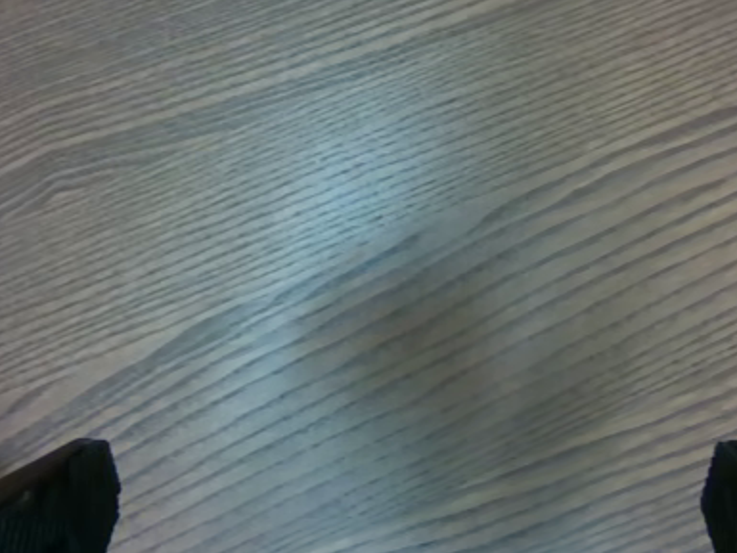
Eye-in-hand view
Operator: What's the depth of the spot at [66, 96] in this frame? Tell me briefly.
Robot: 0.298 metres.
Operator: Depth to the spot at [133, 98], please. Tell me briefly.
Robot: 0.296 metres, roughly.
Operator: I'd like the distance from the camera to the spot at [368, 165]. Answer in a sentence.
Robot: It's 0.293 metres away.
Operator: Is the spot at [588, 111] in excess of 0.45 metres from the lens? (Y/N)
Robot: N.
